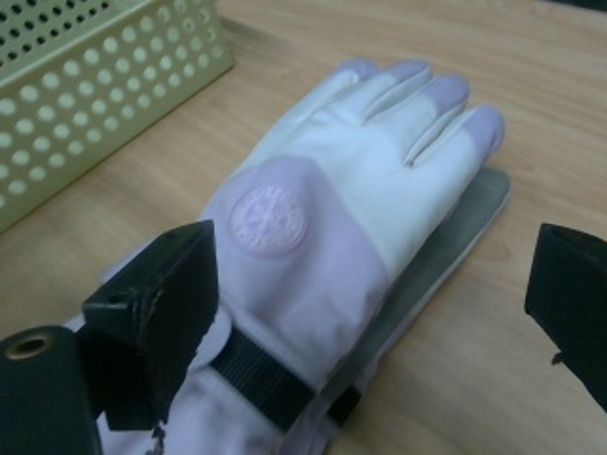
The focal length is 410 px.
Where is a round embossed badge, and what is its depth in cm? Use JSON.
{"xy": [268, 218], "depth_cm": 15.5}
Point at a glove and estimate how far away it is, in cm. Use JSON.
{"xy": [327, 209], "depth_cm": 16.2}
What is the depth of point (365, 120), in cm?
18.5
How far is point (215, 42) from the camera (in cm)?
33.6
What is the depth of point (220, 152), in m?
0.299
